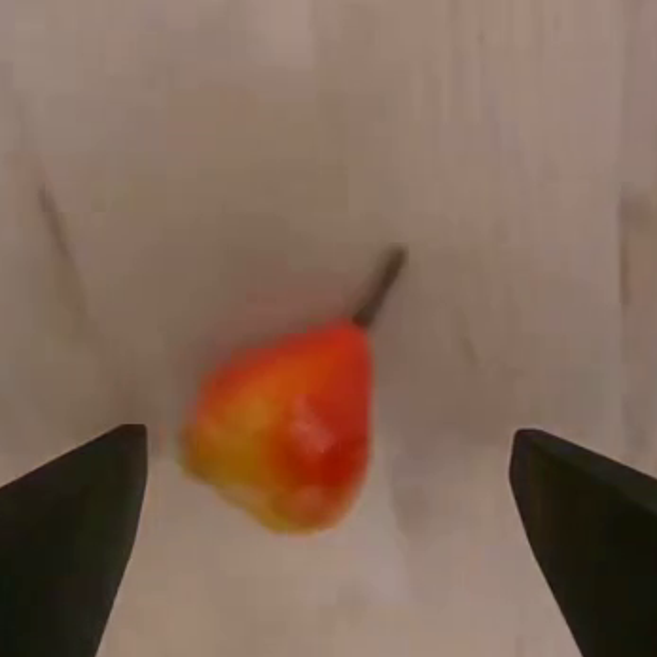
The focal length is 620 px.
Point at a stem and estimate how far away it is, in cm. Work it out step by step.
Pixel: (381, 286)
Edges: (360, 326), (402, 246)
Span in the image = √((402 − 360)² + (326 − 246)²) = 90 px
True span ≈ 1.5 cm
Depth = focal length × true span ÷ span in the image = 620 × 1.5 ÷ 90 = 10.3 cm
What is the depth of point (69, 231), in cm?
9.9
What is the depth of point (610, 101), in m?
0.096
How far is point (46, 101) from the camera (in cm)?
9.3
